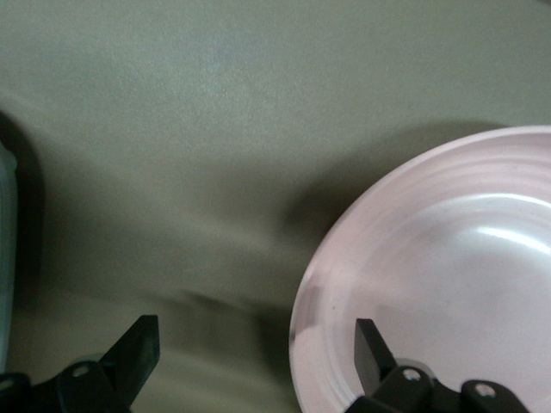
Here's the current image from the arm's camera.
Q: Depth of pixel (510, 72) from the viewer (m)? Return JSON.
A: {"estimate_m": 0.151}
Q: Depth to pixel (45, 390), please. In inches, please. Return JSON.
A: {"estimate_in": 4.1}
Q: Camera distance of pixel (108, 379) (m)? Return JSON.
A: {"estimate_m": 0.103}
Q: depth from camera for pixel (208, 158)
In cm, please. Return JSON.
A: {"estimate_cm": 16.4}
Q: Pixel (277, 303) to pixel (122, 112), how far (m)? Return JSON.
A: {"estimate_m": 0.124}
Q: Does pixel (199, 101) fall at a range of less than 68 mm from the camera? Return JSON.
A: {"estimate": false}
